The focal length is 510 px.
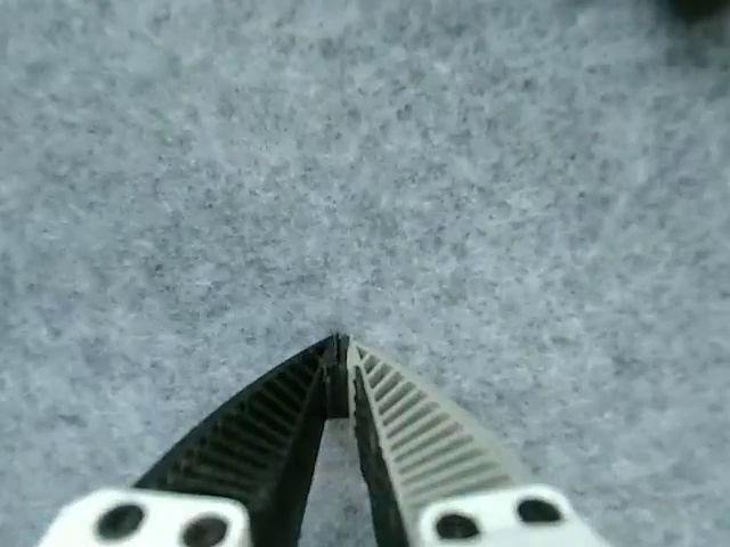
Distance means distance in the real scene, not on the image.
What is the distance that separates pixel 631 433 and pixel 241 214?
100mm

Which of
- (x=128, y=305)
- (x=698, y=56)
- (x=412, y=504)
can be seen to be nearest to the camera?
(x=412, y=504)

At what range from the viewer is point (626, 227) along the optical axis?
10.5 centimetres

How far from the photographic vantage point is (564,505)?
7.3cm

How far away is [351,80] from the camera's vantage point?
102 mm

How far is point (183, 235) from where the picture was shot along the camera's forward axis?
0.115 m

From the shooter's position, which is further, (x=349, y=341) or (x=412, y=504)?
(x=349, y=341)

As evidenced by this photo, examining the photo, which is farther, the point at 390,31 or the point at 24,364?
the point at 24,364

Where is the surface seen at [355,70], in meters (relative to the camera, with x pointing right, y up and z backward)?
(-0.002, 0.040, -0.102)

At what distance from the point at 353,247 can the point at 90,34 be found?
0.069 m

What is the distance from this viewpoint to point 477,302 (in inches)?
4.41

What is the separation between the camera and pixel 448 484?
0.246ft

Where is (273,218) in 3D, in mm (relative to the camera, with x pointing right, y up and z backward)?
(-20, 12, -112)

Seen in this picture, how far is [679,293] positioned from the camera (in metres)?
0.107

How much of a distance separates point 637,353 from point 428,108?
69 millimetres

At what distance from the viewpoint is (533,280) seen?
0.360ft

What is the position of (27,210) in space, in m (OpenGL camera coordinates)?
(-0.076, 0.014, -0.117)

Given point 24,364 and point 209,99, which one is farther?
point 24,364

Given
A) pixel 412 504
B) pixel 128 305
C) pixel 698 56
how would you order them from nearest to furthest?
pixel 412 504, pixel 698 56, pixel 128 305

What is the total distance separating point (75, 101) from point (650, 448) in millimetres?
147

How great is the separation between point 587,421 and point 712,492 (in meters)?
0.036

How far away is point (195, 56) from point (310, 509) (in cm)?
10.9

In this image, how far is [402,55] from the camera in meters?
0.100
